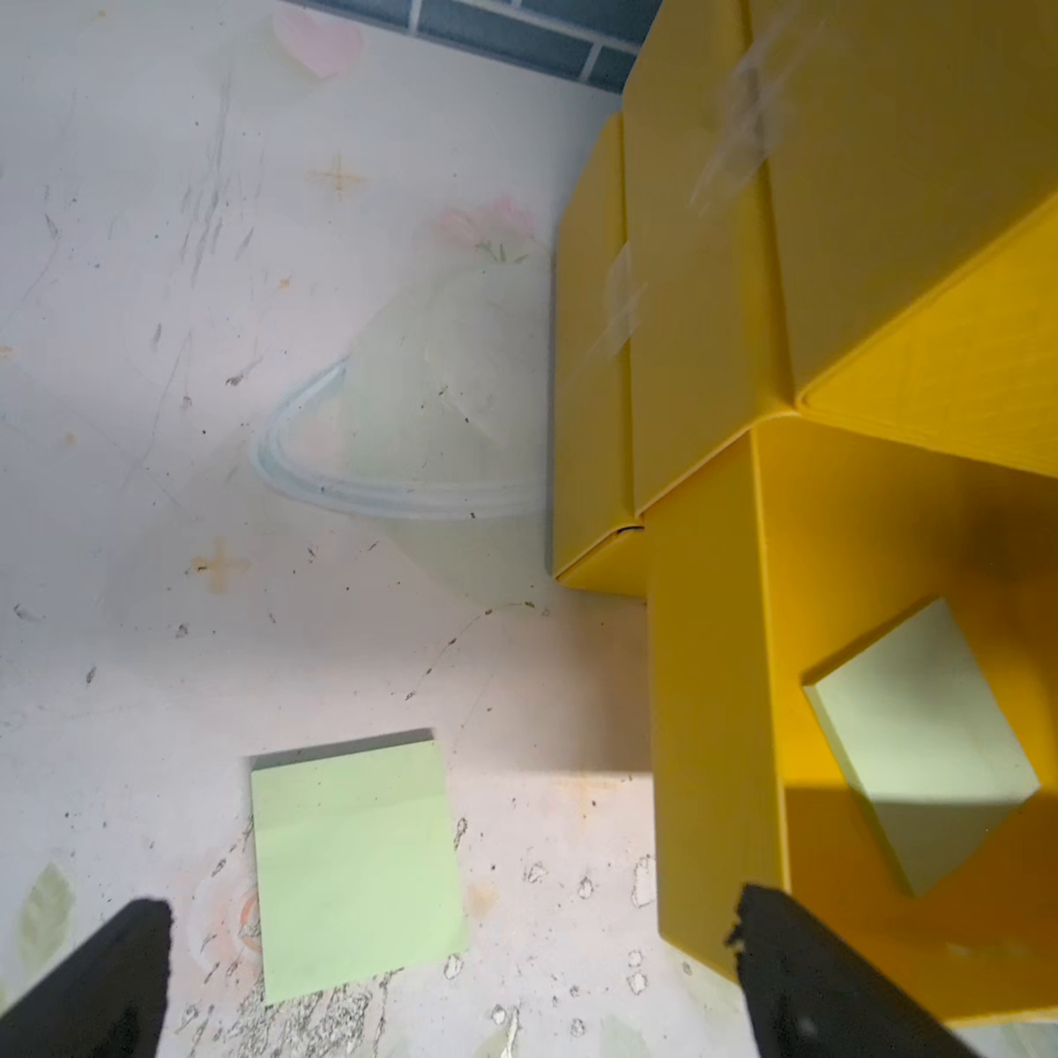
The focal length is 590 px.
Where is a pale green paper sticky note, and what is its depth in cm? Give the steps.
Position in the image: (358, 875)
Edge pixels: (259, 885), (454, 856)
Size in pixels = √((454 - 259)² + (885 - 856)²) = 197 px
Actual size ≈ 7.7 cm
Distance from the camera = focal length · actual size / size in pixels = 590 · 7.7 / 197 = 23.1 cm
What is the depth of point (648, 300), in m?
0.223
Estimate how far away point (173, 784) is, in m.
0.230
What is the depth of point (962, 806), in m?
0.212
